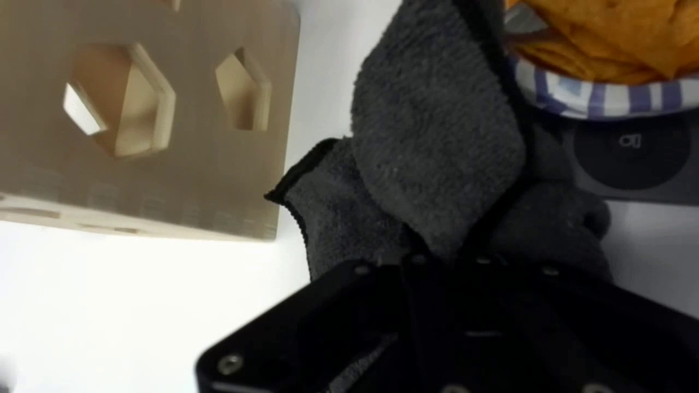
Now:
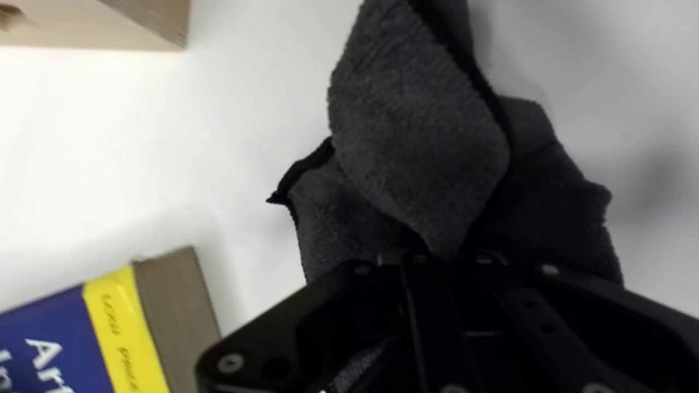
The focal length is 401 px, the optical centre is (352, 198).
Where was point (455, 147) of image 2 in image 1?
moved
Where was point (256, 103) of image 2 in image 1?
hidden
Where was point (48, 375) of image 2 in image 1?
out of view
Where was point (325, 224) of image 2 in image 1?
moved
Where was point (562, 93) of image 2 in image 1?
hidden
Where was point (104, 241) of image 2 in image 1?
out of view
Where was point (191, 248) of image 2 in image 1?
out of view
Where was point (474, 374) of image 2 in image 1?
on the gripper
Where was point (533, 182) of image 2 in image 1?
moved
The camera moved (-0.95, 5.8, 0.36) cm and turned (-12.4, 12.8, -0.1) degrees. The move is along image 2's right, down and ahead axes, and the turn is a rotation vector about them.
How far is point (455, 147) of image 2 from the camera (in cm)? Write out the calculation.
Same point in image 1: it moved, so can't triangulate
Depth: about 13.5 cm
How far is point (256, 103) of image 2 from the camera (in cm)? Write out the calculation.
Same point in image 1: hidden, so can't triangulate
Depth: about 19.7 cm
